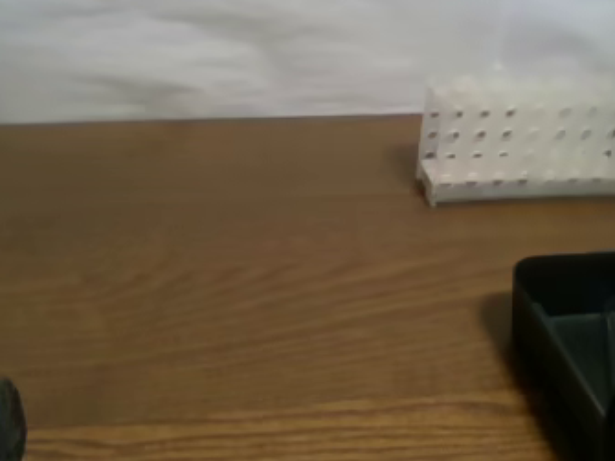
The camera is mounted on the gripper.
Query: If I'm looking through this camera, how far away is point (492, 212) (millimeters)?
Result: 478 mm
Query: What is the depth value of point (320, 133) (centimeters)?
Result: 59.8 cm
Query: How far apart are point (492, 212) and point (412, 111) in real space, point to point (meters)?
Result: 0.208 m
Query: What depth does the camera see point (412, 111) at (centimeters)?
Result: 64.7 cm
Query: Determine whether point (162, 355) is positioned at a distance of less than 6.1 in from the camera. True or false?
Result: False
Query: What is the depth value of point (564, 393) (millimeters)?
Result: 294 mm
